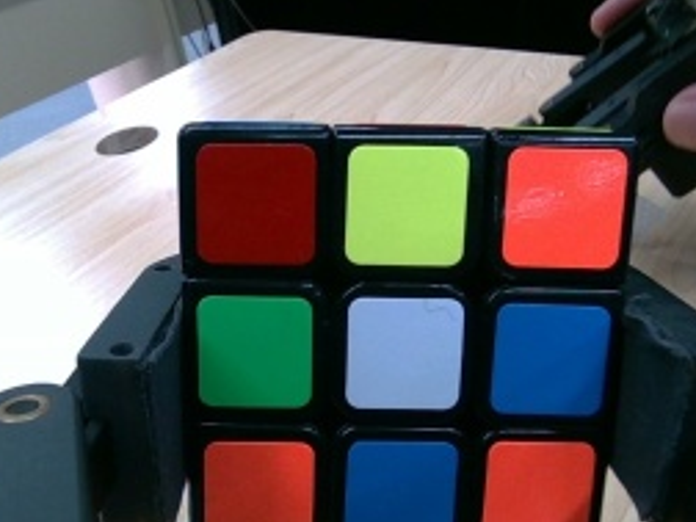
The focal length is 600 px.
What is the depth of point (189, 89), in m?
0.530
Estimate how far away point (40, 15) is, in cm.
151.3
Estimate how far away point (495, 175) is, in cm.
7.9
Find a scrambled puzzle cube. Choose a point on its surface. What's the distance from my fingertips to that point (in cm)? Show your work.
Where the fingertips would meet: at (376, 295), depth ≈ 11.2 cm
Scrambled puzzle cube: at (407, 249), depth ≈ 8.0 cm
Ahead = object depth - fingertip depth = 8.0 - 11.2 = -3.2 cm
Right of the fingertips ≈ 0.1 cm
Down from the fingertips ≈ -0.7 cm
Total distance = √(ahead² + right² + down²) = √((-3.2)² + 0.1² + (-0.7)²) = 3.3 cm
